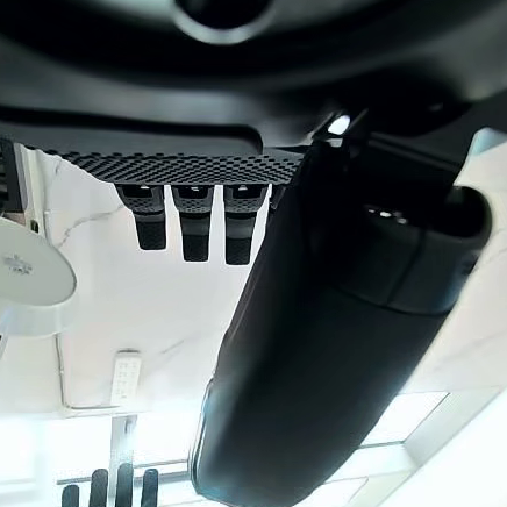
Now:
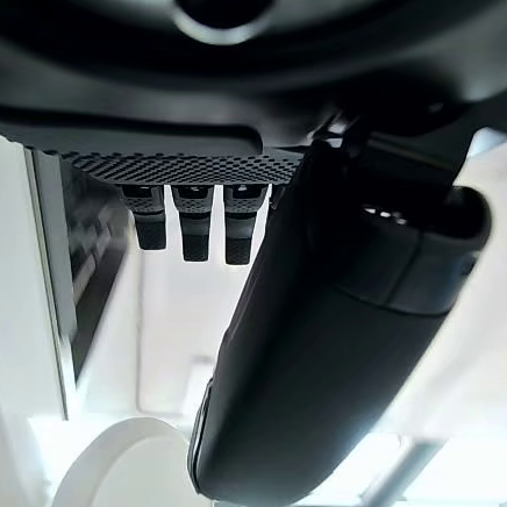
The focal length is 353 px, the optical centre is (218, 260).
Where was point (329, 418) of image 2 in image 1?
on the gripper
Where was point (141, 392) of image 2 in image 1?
[66, 388]
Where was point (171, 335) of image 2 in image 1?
[92, 331]
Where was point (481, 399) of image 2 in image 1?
hidden
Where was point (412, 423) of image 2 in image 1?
hidden
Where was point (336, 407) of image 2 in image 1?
on the gripper
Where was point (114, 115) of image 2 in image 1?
on the gripper
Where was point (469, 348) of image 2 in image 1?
hidden
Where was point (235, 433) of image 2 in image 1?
on the gripper
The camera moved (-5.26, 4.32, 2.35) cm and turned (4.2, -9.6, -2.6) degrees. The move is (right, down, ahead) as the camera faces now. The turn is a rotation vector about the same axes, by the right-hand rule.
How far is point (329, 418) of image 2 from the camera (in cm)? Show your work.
In image 1: it moves with the camera, so can't triangulate
Estimated depth ≈ 6.7 cm
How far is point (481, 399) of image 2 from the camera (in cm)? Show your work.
In image 1: hidden, so can't triangulate
Estimated depth ≈ 101.3 cm
